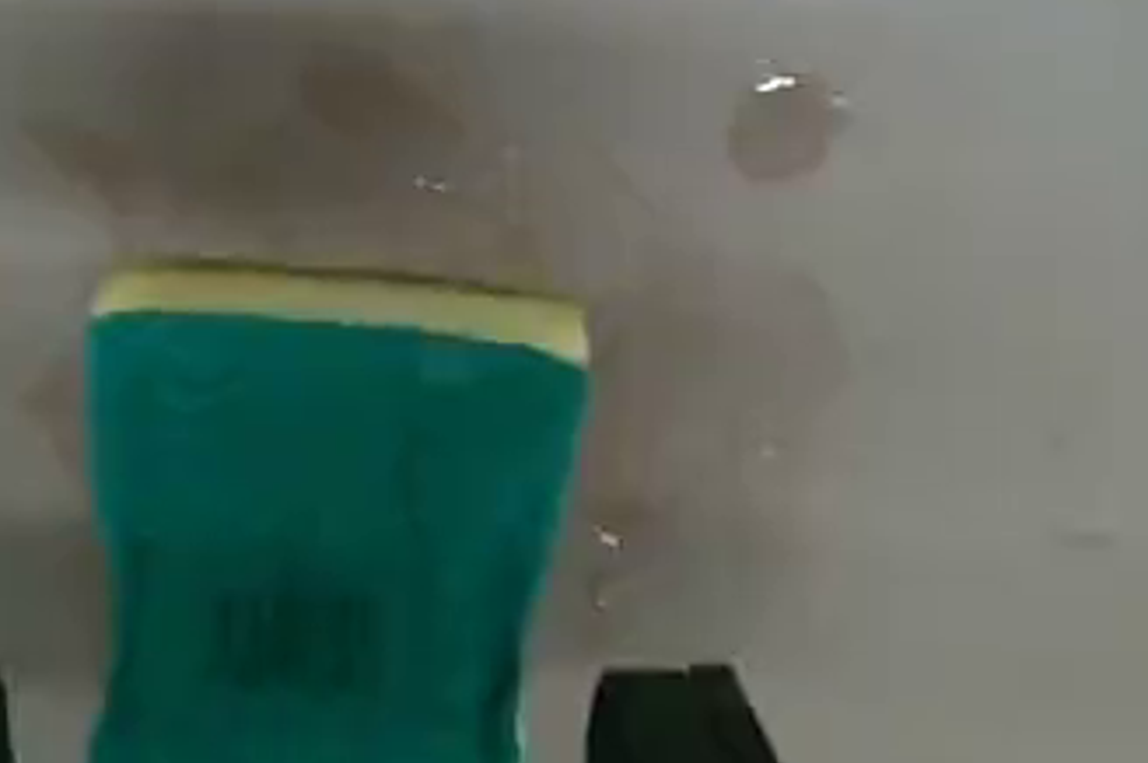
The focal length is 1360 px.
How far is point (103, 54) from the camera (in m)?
0.20
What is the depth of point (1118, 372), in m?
0.21
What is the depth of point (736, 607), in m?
0.22
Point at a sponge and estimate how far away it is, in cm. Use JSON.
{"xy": [334, 453], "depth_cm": 18.0}
